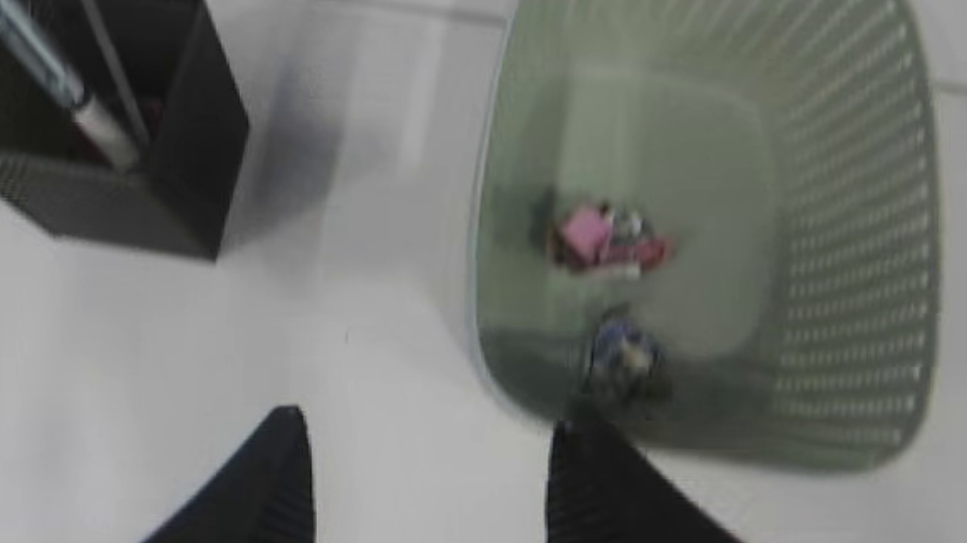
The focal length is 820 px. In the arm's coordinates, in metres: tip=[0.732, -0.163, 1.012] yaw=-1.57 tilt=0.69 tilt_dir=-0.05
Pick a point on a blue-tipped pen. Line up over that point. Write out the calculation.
Blue-tipped pen: at (47, 52)
Going straight down, the gripper lands at: (395, 458)
Gap right in the image ≈ -0.119 m
Gap up in the image ≈ 0.132 m
Image right, in the arm's axes = (cos(yaw), sin(yaw)) = (cos(-1.57), sin(-1.57)) = (0.001, -1.000)
Image up, in the arm's axes = (-sin(yaw), cos(yaw)) = (1.000, 0.001)
Move = gap right × image right + gap up × image up = -0.119 × (0.001, -1.000) + 0.132 × (1.000, 0.001) = (0.132, 0.119) m
Goal = tip + move = (0.732, -0.163) + (0.132, 0.119) = (0.864, -0.044) m
Length of the move = √(0.132² + 0.119²) = 0.178 m
Already lined up (within 0.02 m)? 0.178 ≥ 0.02, so no
